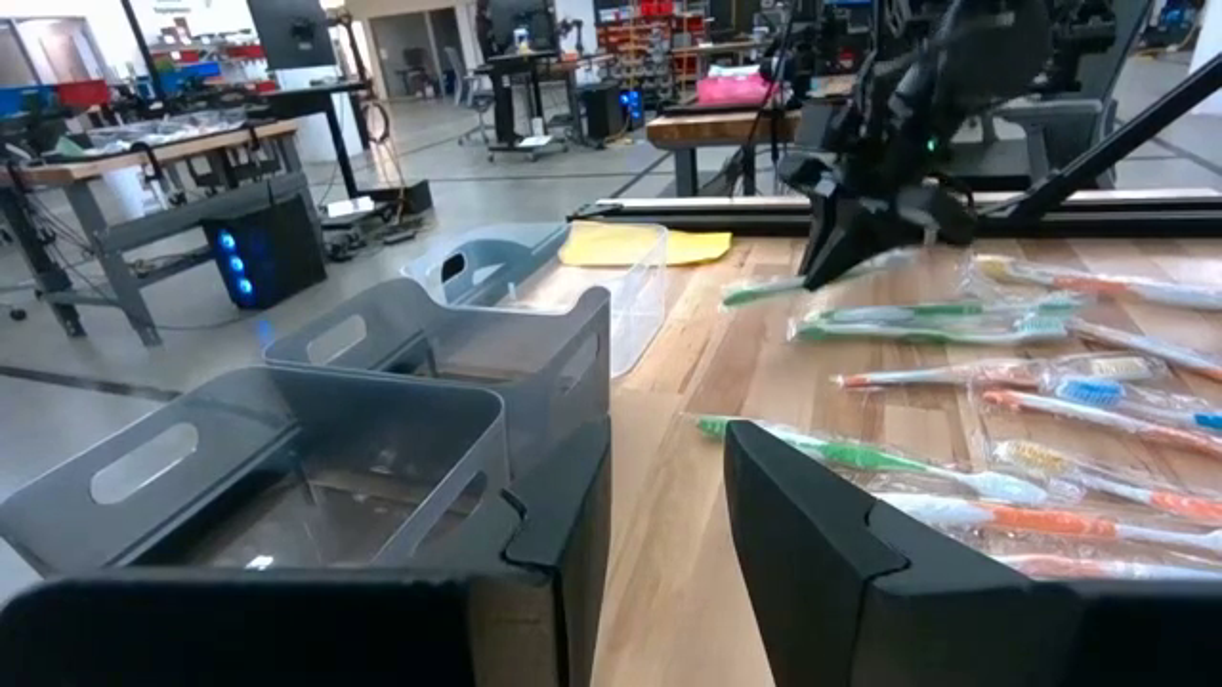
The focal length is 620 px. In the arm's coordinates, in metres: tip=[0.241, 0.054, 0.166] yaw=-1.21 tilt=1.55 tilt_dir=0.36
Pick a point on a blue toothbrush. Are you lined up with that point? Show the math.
Blue toothbrush: pixel (1096, 392)
Spot straight below the gripper: below the picture
Gap right in the picture ≈ 0.282 m
Gap up in the picture ≈ 0.256 m
Picture right, in the arm's axes = (cos(yaw), sin(yaw)) = (cos(-1.21), sin(-1.21)) = (0.353, -0.936)
Picture up, in the arm's axes = (-sin(yaw), cos(yaw)) = (0.936, 0.353)
Move = gap right × picture right + gap up × picture up = 0.282 × (0.353, -0.936) + 0.256 × (0.936, 0.353) = (0.339, -0.174) m
New position = tip + move = (0.241, 0.054) + (0.339, -0.174) = (0.580, -0.120) m
Length of the move = √(0.339² + (-0.174)²) = 0.381 m
Lined up (within 0.02 m)? 0.381 ≥ 0.02, so no
